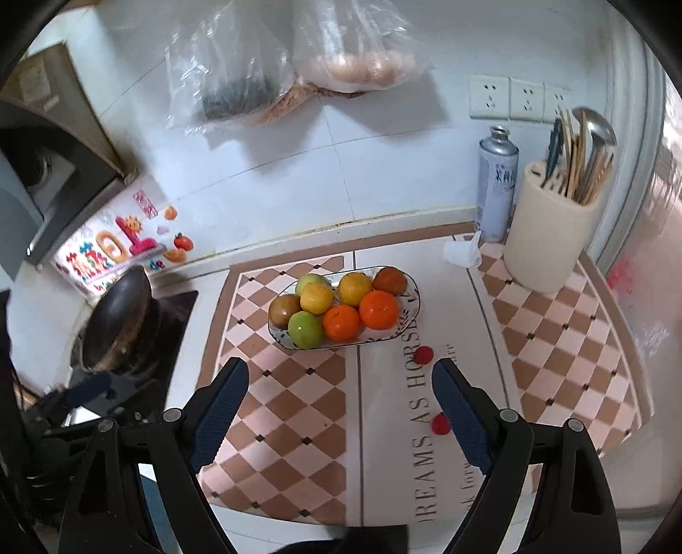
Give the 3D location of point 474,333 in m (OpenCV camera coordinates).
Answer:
(0.222, 0.072, 0.389)

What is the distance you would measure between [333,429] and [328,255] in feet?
1.207

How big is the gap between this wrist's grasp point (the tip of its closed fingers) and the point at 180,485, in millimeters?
96

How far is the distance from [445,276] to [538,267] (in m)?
0.184

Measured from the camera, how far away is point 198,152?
0.412 metres

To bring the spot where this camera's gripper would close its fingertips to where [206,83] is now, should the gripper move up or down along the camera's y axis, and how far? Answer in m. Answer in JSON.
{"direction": "up", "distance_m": 0.299}

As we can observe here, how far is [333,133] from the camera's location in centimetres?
40.8

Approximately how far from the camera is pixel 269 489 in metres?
0.307

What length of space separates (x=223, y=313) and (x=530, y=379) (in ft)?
2.024

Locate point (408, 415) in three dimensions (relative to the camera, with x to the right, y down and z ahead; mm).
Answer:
(100, 182, 340)

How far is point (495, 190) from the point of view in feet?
1.309

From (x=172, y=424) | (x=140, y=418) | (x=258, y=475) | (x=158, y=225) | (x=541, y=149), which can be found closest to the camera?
(x=172, y=424)

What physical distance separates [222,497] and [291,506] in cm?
12.8

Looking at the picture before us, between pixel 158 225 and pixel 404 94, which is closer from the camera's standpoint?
pixel 404 94

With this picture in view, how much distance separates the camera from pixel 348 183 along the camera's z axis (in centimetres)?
49.4

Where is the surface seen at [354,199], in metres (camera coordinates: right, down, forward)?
(0.031, -0.187, 0.523)

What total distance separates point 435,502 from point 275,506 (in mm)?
232

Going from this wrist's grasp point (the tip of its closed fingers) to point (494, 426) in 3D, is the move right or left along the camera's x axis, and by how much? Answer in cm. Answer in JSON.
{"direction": "right", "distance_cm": 4.8}

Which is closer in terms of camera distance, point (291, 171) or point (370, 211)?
point (291, 171)

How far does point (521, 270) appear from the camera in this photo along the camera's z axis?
0.395 meters

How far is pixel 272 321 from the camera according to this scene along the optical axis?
0.445m

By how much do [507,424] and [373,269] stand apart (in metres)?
0.439

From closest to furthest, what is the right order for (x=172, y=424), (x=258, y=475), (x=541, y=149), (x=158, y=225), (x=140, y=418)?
(x=172, y=424), (x=258, y=475), (x=541, y=149), (x=140, y=418), (x=158, y=225)

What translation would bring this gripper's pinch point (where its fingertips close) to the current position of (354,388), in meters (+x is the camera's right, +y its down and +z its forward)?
(0.022, 0.117, 0.258)

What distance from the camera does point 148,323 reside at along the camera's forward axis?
0.479 meters

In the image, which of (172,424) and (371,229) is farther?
(371,229)

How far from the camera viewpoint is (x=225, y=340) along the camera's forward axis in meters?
0.508
